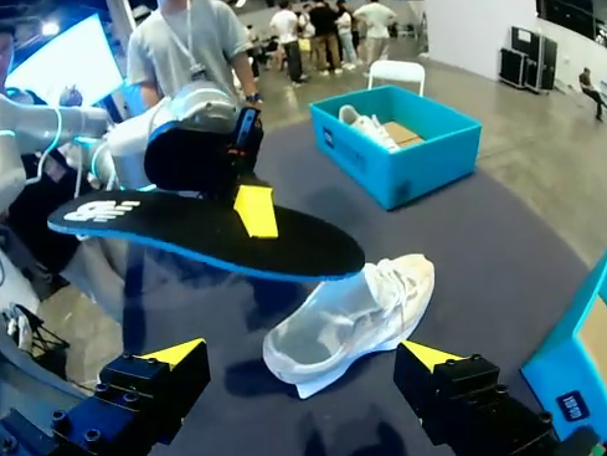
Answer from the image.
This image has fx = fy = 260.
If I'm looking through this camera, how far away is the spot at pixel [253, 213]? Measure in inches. It's roughly 7.1 in from the lens.
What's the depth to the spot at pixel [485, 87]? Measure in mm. Its depth is about 3213 mm.
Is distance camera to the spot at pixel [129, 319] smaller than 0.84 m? Yes
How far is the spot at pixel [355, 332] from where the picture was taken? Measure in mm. Around 274 mm.
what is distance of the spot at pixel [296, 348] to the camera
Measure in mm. About 296 mm.
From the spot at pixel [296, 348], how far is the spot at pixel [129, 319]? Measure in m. I'd say 0.423 m.
